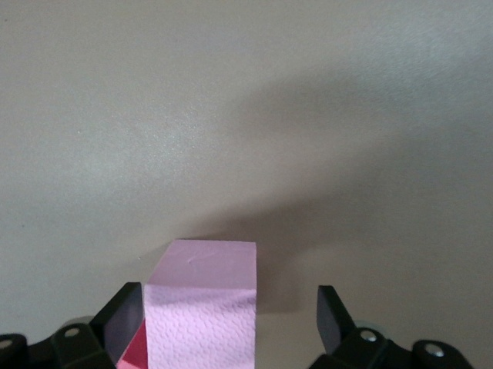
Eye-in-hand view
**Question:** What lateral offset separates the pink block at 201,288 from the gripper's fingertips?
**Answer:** Left 1.5 cm.

